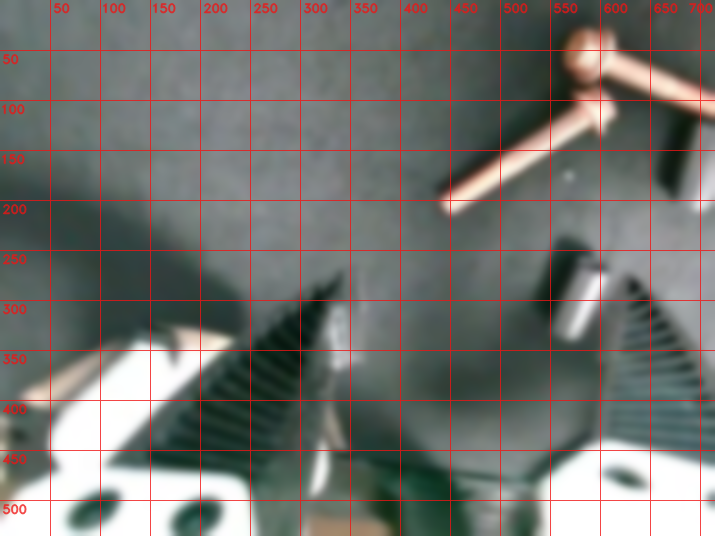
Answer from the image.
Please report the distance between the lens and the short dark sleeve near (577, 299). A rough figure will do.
25 centimetres.
